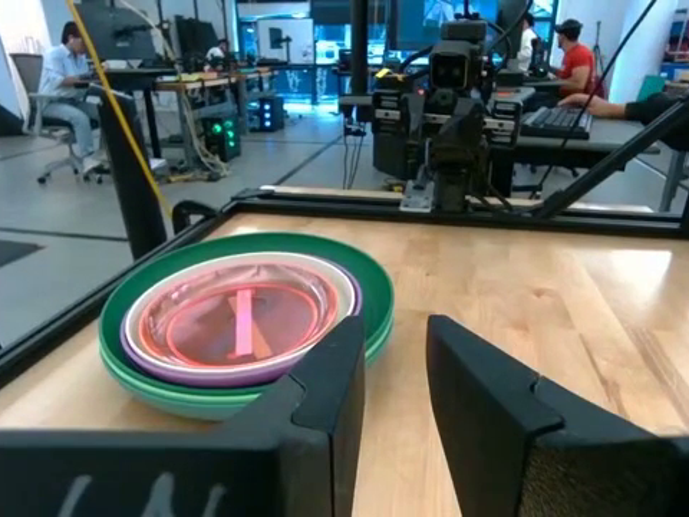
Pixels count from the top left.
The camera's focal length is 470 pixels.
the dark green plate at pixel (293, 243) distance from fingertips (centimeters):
40.9
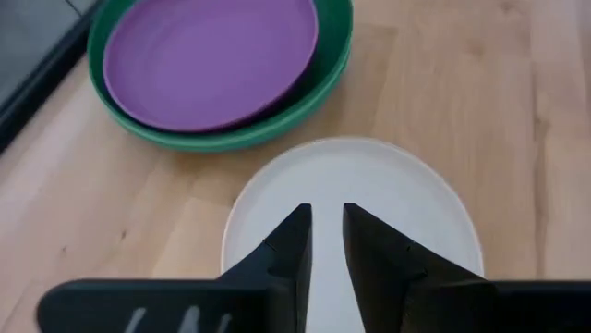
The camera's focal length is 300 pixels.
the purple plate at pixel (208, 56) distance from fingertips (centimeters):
23.6
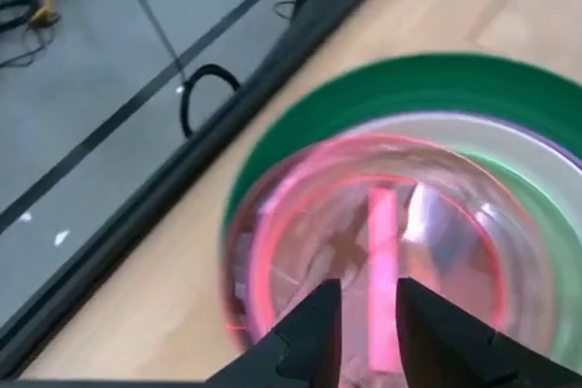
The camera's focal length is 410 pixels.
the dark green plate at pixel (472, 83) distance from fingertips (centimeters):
22.0
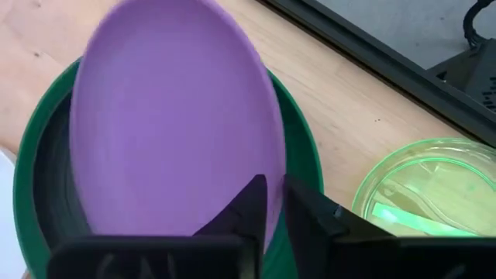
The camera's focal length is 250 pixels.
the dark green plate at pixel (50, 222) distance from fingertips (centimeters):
21.6
